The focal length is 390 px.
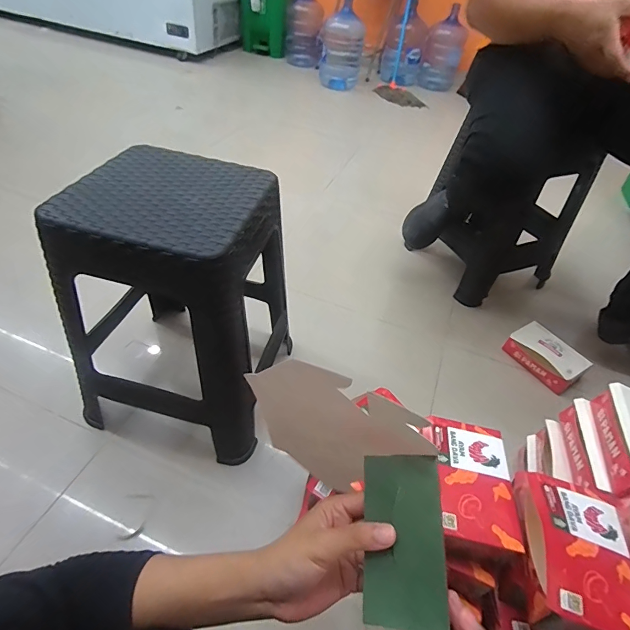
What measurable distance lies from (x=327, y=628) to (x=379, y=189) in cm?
145.0

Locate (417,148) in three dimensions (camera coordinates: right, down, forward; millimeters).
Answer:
(542, -879, 2087)

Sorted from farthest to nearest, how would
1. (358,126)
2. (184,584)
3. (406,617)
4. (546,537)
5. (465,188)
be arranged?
(358,126)
(465,188)
(546,537)
(184,584)
(406,617)

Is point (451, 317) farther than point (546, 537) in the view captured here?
Yes

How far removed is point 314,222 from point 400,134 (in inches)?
50.89

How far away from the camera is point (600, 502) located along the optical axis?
541 mm

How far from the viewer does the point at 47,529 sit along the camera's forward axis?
0.676 m

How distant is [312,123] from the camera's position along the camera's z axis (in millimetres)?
2061

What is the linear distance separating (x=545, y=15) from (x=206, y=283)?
2.590ft

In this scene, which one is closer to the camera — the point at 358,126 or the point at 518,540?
the point at 518,540

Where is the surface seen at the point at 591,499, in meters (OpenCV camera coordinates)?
(0.378, 0.253, 0.539)

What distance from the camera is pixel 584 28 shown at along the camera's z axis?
68.0 centimetres

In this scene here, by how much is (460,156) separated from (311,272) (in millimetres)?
525

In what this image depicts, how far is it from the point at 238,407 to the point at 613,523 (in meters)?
0.571

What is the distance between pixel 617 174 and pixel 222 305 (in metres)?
2.081

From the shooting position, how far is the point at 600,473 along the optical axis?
639 millimetres

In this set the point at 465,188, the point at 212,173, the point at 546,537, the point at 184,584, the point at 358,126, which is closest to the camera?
the point at 184,584

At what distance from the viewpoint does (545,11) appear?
726 mm

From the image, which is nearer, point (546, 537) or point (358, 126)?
point (546, 537)

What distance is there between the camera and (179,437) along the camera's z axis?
32.21 inches

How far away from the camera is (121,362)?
3.201 feet

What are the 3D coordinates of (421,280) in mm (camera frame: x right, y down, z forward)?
(339, -111, 1251)

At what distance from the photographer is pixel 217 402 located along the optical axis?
2.279 ft
